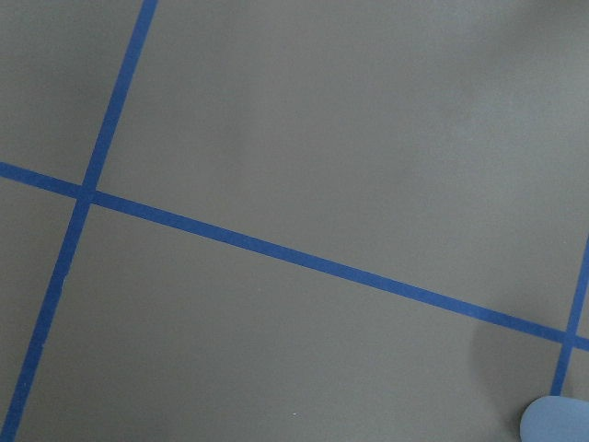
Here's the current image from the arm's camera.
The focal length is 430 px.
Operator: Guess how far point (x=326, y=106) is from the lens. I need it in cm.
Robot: Roughly 33.4 cm.
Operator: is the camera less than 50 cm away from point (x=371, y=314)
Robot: Yes.
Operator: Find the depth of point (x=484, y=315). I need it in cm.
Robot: Roughly 34.7 cm.
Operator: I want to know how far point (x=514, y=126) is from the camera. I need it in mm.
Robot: Roughly 355 mm.
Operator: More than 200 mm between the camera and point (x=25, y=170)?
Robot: Yes.
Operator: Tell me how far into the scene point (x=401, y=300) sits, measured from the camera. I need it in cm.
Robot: Roughly 33.8 cm.
